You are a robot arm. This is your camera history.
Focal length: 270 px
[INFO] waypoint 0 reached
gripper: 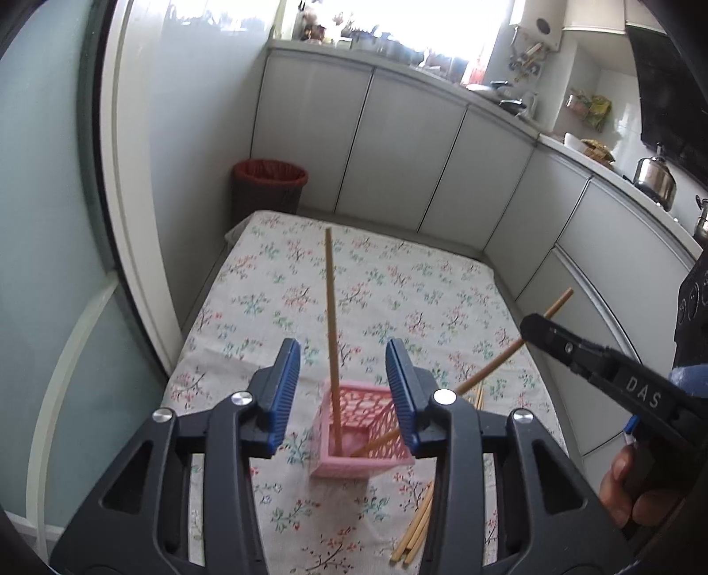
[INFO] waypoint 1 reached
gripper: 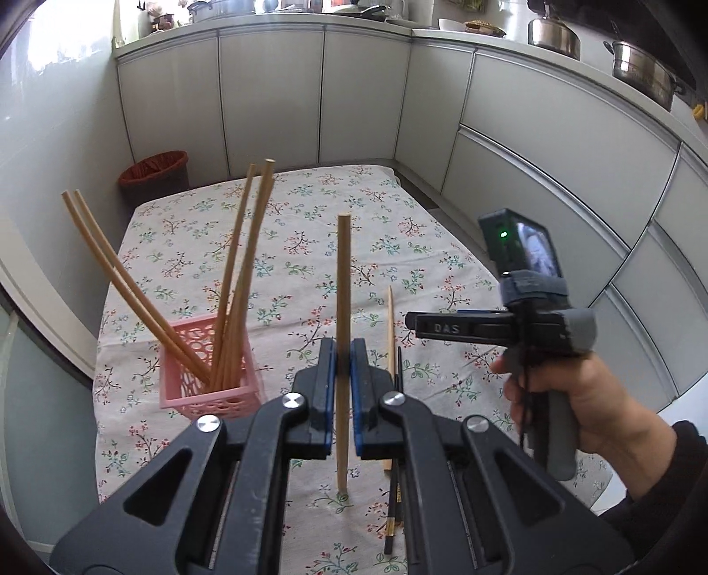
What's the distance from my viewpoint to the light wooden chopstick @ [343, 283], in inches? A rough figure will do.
5 inches.
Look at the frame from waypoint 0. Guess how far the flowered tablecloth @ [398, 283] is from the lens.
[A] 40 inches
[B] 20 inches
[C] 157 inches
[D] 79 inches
[B] 20 inches
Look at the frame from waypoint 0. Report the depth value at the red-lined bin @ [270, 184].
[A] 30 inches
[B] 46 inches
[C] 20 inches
[A] 30 inches
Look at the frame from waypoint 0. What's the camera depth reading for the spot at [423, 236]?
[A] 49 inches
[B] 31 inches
[A] 49 inches
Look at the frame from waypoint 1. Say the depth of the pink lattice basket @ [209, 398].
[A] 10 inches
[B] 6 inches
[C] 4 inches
[B] 6 inches
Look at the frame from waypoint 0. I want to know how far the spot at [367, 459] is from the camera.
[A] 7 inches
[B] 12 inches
[A] 7 inches
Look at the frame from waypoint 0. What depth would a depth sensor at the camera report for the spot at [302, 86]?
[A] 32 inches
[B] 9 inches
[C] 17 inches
[A] 32 inches
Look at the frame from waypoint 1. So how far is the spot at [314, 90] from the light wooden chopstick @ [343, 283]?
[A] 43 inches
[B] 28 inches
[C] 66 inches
[A] 43 inches
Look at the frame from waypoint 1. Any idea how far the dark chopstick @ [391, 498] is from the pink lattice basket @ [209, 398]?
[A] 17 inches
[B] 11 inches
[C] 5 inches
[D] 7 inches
[D] 7 inches
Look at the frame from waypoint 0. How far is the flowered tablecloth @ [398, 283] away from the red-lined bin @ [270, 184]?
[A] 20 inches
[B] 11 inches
[A] 20 inches
